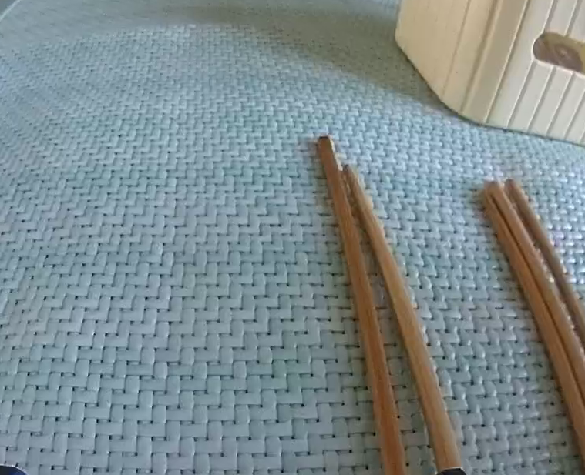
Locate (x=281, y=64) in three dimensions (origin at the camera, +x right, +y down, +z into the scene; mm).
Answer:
(-4, -105, 275)

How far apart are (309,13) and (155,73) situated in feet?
0.512

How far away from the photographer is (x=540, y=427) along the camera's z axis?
13.0 cm

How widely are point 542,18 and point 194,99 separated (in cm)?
18.7

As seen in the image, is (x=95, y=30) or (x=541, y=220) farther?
(x=95, y=30)

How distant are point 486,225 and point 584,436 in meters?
0.096

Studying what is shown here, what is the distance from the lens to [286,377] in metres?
0.133

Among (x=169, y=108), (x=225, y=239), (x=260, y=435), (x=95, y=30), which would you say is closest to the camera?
(x=260, y=435)

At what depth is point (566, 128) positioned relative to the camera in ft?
0.842

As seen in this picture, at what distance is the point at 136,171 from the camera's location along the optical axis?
193 mm

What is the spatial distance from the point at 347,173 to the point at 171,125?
86 mm

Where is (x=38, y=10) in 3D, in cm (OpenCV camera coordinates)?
(-21.4, -21.9, 35.3)

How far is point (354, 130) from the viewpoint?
0.751 ft

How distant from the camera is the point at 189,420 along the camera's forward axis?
0.396 ft

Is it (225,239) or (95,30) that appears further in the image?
(95,30)

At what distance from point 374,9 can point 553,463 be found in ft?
1.233

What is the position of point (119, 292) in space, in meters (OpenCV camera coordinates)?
(-0.057, 0.017, 0.149)

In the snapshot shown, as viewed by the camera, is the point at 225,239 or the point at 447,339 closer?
the point at 447,339

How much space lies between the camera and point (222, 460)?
11.4 centimetres

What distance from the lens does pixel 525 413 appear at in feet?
0.437

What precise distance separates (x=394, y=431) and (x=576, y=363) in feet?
0.256

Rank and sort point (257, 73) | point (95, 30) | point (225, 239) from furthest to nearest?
point (95, 30) → point (257, 73) → point (225, 239)

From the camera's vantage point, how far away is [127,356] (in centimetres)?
13.2
